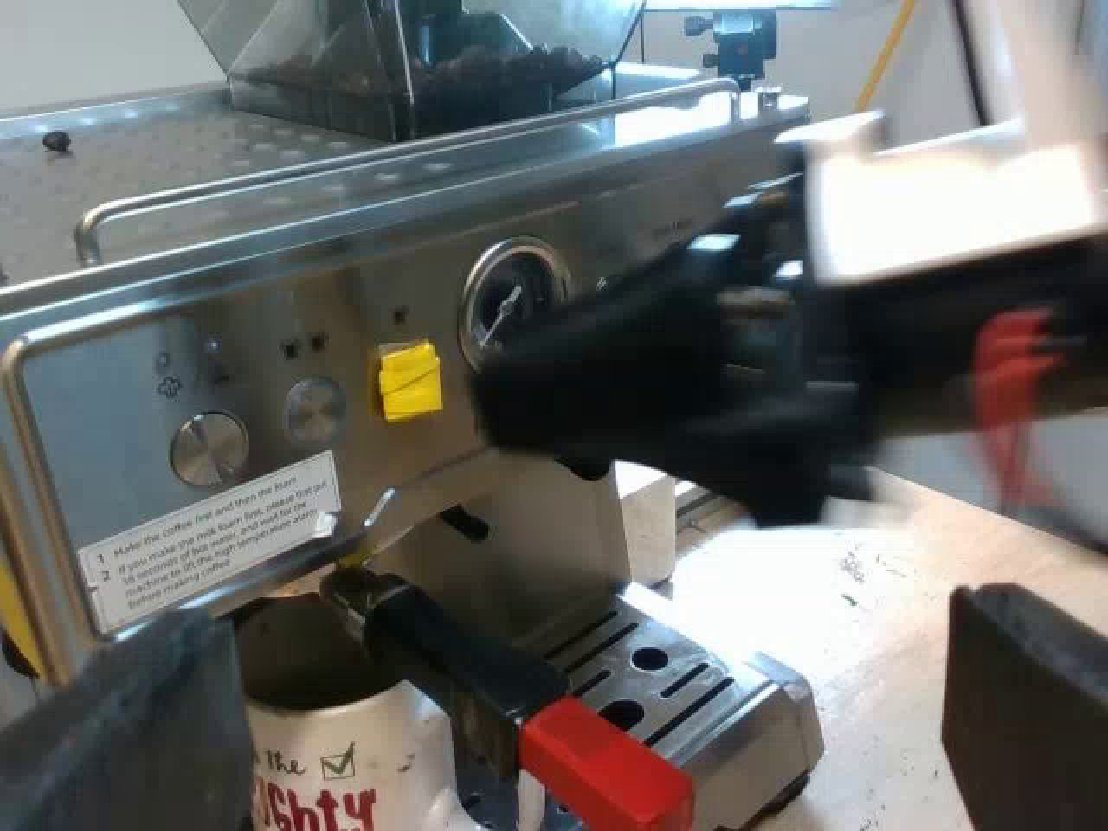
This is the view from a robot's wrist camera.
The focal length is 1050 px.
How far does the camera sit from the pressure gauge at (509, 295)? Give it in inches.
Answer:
12.8 in.
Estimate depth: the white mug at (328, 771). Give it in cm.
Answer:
37.0 cm.
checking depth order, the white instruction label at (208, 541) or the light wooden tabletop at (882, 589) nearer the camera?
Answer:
The white instruction label.
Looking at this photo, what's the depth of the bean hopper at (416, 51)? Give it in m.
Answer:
0.353 m.
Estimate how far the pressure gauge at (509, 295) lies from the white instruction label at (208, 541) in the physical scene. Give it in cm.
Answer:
11.5 cm.
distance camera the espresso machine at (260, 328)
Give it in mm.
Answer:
266 mm.
